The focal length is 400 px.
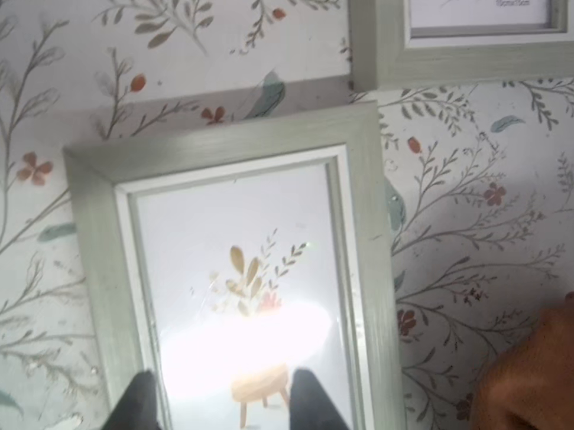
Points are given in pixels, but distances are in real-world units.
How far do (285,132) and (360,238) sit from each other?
6.3cm

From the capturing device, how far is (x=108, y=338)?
172 millimetres

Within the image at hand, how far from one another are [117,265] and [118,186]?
0.105 feet

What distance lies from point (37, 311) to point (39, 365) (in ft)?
0.07

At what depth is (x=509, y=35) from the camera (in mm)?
212

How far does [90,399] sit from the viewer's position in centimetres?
17.7

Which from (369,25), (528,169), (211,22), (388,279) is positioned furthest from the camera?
(528,169)

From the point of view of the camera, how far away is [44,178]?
0.15 metres

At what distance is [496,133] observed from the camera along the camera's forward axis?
0.783 ft

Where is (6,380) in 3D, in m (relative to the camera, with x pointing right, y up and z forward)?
(-0.119, -0.065, 0.162)

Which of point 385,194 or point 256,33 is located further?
point 385,194

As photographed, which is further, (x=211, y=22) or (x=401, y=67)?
(x=401, y=67)

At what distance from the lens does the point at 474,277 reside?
24.9 centimetres

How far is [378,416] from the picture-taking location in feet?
0.76

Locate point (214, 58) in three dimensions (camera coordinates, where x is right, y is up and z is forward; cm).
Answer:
(-3.2, 6.5, 16.5)

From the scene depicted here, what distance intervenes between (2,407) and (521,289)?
0.28m

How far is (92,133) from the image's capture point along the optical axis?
154 millimetres

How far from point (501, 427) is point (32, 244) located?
0.22 metres

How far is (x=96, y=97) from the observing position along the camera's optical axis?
151 millimetres

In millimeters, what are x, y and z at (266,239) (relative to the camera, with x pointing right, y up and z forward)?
(-11, -10, 188)

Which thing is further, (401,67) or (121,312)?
(401,67)

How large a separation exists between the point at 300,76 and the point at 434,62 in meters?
0.07

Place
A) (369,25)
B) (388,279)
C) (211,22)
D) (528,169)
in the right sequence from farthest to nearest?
1. (528,169)
2. (388,279)
3. (369,25)
4. (211,22)
